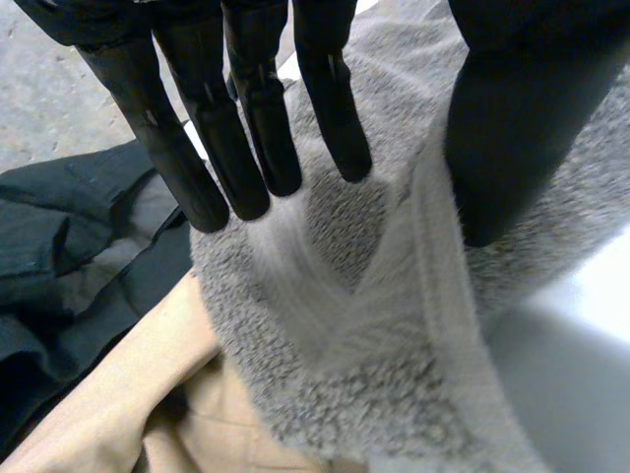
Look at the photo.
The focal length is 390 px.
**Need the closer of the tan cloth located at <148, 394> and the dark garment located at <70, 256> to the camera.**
the tan cloth

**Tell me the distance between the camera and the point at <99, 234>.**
0.296 m

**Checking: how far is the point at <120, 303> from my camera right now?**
0.242 m

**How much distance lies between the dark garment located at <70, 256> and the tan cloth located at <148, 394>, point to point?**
0.167 m

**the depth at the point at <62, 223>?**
0.221 m

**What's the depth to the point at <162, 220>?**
0.298 m

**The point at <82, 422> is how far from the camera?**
0.167 m

